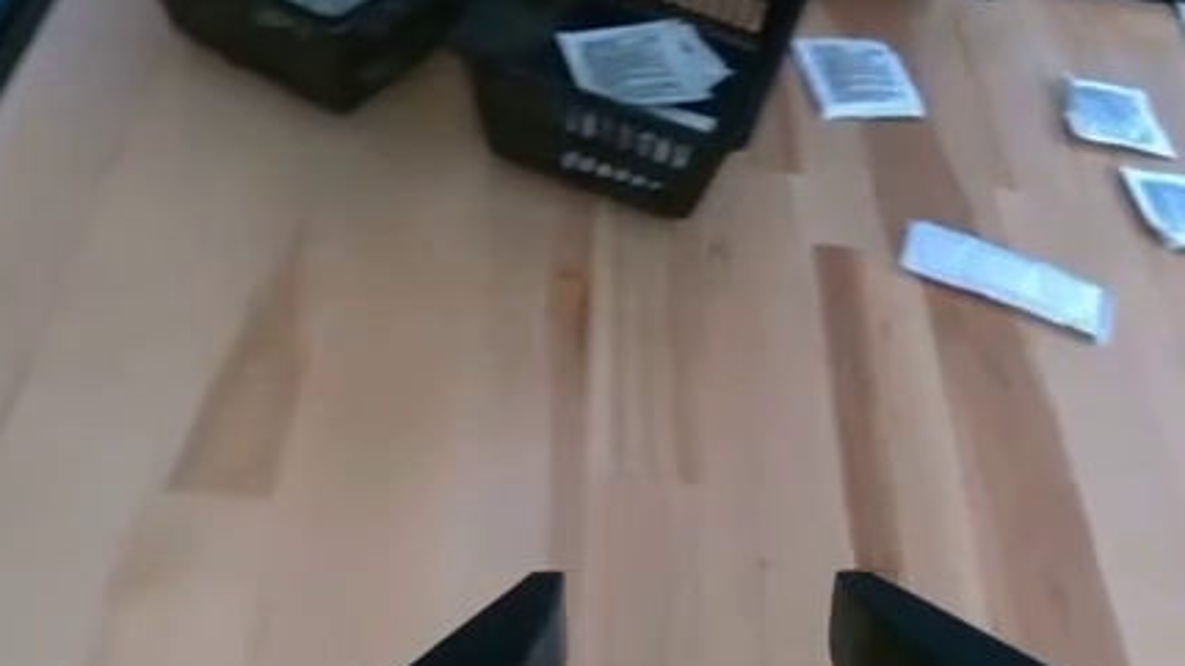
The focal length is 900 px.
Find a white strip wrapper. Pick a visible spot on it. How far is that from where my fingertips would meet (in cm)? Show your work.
Where the fingertips would meet: at (715, 602), depth ≈ 10.9 cm
White strip wrapper: at (962, 261), depth ≈ 36.8 cm
Forward = object depth - fingertip depth = 36.8 - 10.9 = 25.9 cm
Right of the fingertips ≈ 12.7 cm
Down from the fingertips ≈ -9.6 cm
Straight-line distance = √(forward² + right² + down²) = √(25.9² + 12.7² + (-9.6)²) = 30.4 cm
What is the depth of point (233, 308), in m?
0.303
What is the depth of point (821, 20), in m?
0.443
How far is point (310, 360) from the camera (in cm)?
29.7
